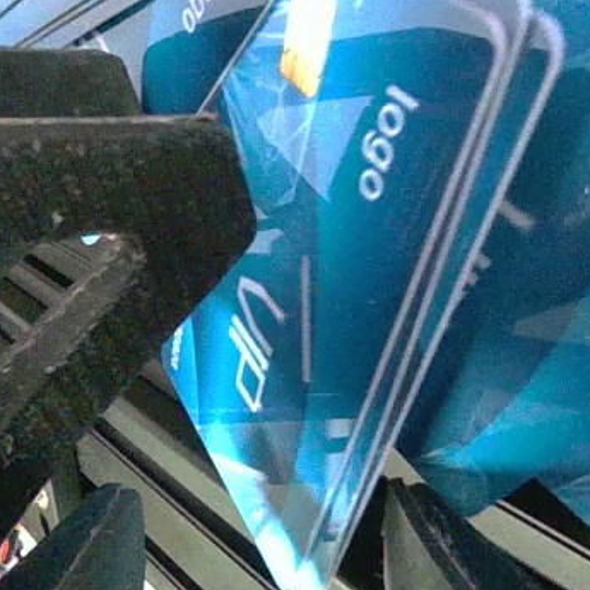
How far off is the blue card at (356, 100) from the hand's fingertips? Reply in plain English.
The Euclidean distance from the gripper fingertips to the blue card at (356, 100) is 6.0 cm.
